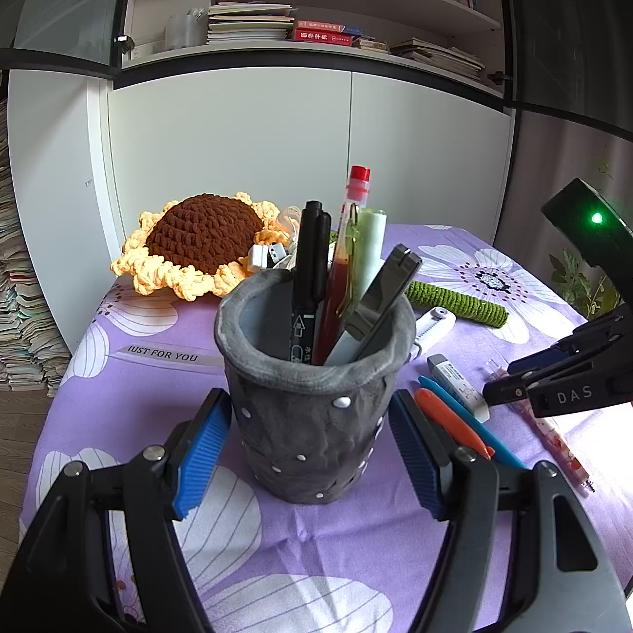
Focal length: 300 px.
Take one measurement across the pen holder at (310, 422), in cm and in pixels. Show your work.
Real size ≈ 5.6 cm
Opposite edges: (225, 372), (386, 408)
Apparent size = √((386 - 225)² + (408 - 372)²) = 165 px
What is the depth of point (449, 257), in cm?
39.2
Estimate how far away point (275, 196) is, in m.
0.62
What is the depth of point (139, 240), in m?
0.29
